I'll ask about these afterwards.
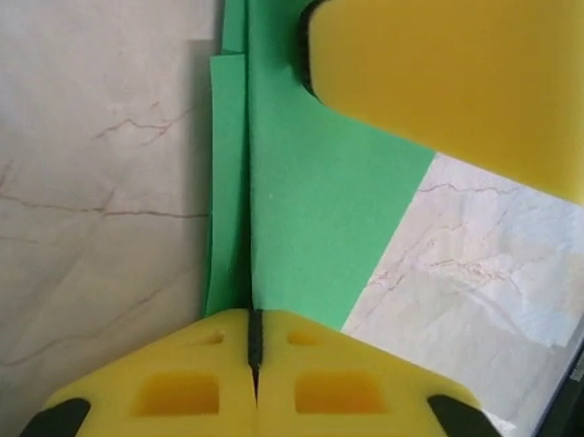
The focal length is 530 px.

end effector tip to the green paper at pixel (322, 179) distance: 31mm
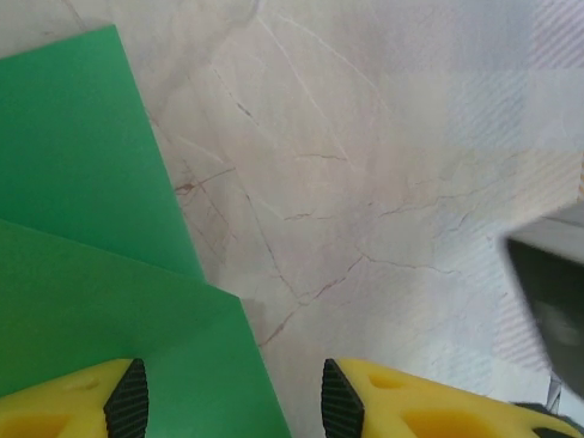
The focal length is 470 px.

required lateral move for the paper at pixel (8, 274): Left
